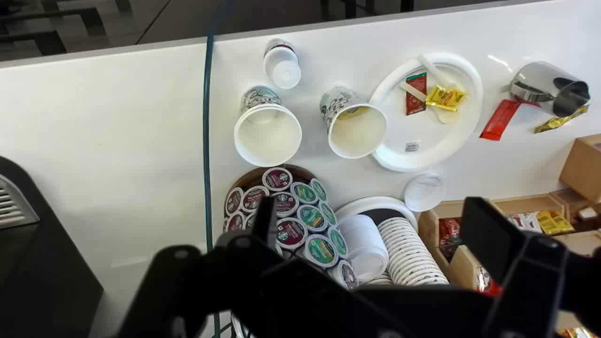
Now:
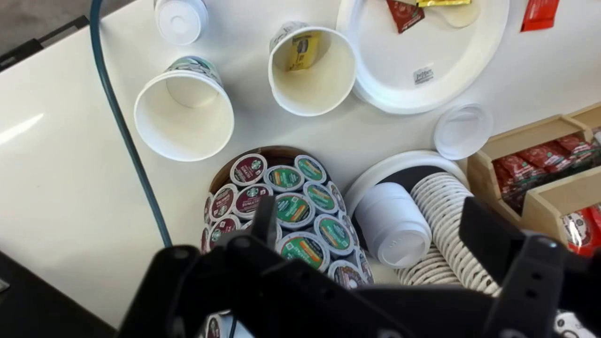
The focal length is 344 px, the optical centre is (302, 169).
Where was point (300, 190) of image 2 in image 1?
[316, 205]
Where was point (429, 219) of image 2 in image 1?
[388, 250]
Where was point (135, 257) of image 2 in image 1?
[147, 223]
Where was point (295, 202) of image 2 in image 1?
[314, 213]
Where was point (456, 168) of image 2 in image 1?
[413, 217]
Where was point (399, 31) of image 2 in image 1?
[406, 113]
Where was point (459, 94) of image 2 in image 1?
[431, 166]
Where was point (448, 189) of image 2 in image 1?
[406, 231]
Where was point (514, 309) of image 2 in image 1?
on the gripper
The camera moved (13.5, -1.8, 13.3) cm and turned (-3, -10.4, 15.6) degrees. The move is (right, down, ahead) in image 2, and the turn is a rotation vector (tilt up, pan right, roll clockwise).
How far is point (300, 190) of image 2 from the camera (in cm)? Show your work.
In image 1: (316, 205)
Lens distortion: small
Without the rotation = (316, 205) rotated by (3, 10.4, -15.6) degrees = (386, 174)
Parallax in x = 386 - 300 = 86 px
Pixels from centre = 386 - 302 = 84 px
Depth = (focal length × move right - pixels from centre × move ahead) / parallax = (344 × 13.5 - 84 × 13.3) / 86 = (4644 - 1117.2) / 86 = 3526.8 / 86 = 41.0 cm
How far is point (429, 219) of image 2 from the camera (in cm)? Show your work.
In image 1: (388, 250)
Lens distortion: small
Without the rotation = (388, 250) rotated by (3, 10.4, -15.6) degrees = (474, 200)
Parallax in x = 474 - 429 = 45 px
Pixels from centre = 474 - 302 = 172 px
Depth = (focal length × move right - pixels from centre × move ahead) / parallax = (344 × 13.5 - 172 × 13.3) / 45 = (4644 - 2287.6) / 45 = 2356.4 / 45 = 52.4 cm
